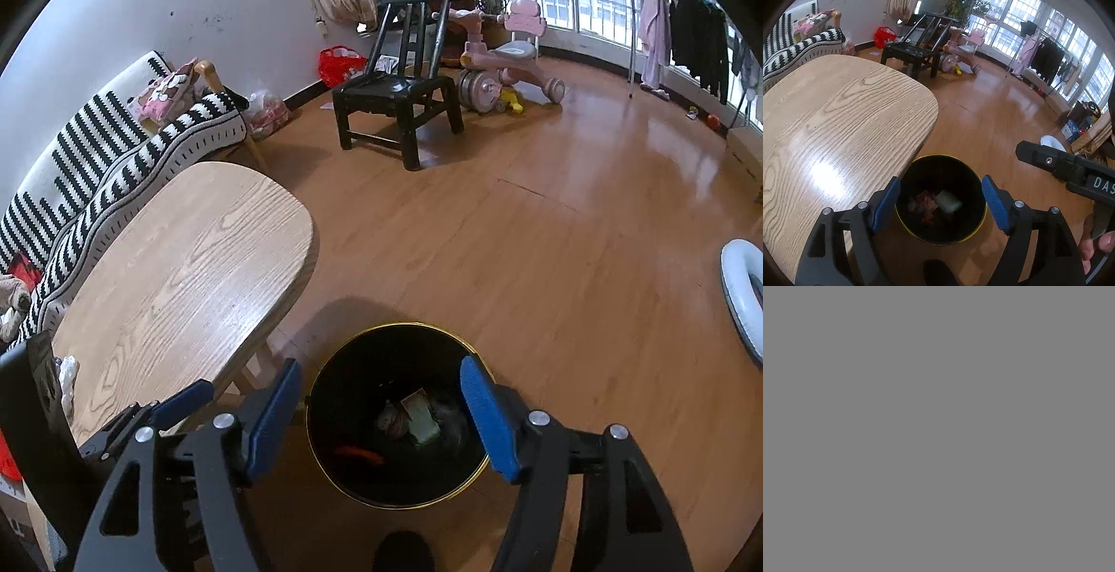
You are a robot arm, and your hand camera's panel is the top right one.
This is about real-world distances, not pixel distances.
Distance from point (935, 109) to point (975, 175)?
about 243mm

Find the distance between the black bin at (974, 230) and the camera.
about 268mm

How far is the trash at (926, 205) from the black bin at (974, 230)?
about 237mm

